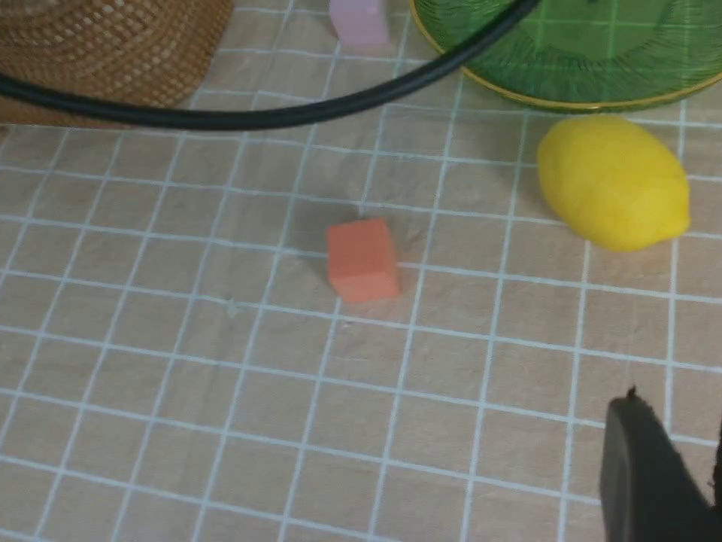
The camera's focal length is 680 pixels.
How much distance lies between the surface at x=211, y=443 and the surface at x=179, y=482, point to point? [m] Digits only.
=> 0.028
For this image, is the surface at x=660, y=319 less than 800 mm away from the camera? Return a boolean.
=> true
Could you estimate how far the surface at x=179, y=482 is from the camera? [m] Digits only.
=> 0.402
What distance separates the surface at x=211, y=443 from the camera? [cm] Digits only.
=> 40.7
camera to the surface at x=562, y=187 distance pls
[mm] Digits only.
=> 366
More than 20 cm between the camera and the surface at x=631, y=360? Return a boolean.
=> true
